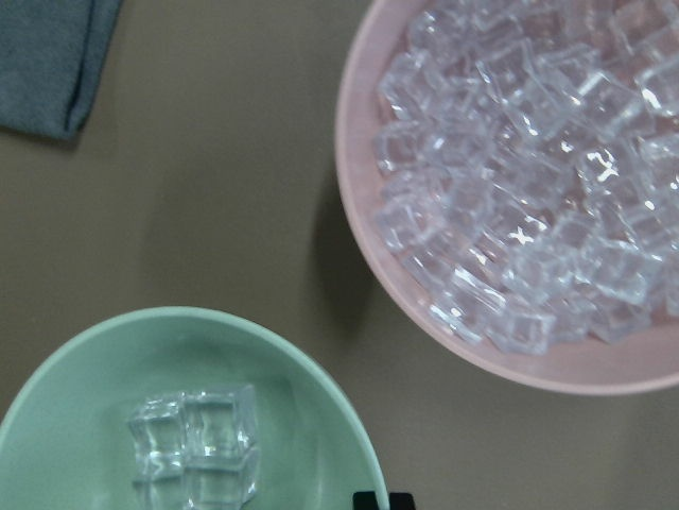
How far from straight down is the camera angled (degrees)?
4

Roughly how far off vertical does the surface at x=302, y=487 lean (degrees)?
78

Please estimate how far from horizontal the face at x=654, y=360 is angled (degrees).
73

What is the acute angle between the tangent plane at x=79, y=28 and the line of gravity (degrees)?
85

